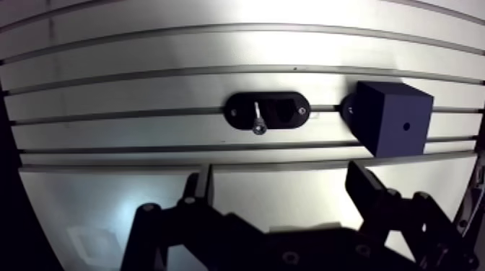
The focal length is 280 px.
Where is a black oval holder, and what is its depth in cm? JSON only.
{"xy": [285, 112], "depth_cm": 32.0}
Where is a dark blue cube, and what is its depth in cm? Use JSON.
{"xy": [390, 108], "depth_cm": 26.2}
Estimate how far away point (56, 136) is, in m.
0.349
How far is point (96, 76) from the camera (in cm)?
32.1
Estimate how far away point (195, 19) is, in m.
0.294
